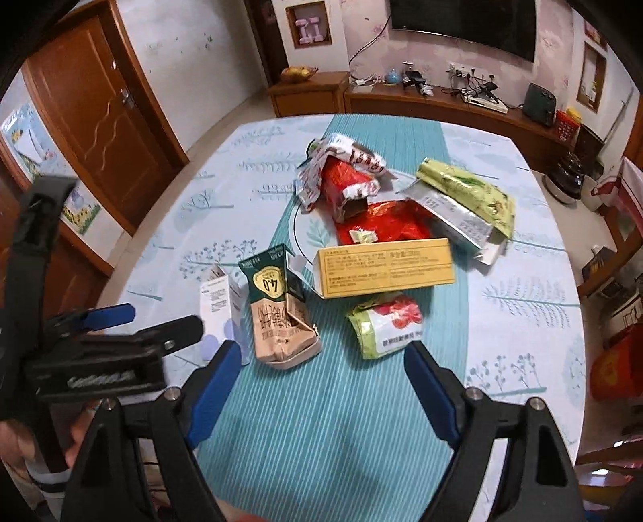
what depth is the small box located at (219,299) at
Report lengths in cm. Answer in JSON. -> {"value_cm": 22.0}
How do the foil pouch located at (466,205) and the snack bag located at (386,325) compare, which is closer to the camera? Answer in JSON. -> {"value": "snack bag"}
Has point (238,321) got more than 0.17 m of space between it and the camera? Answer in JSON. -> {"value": true}
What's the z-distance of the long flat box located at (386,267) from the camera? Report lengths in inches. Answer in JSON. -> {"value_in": 7.5}
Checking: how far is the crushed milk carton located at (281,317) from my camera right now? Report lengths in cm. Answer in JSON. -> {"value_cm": 20.5}
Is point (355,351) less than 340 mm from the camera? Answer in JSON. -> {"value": true}
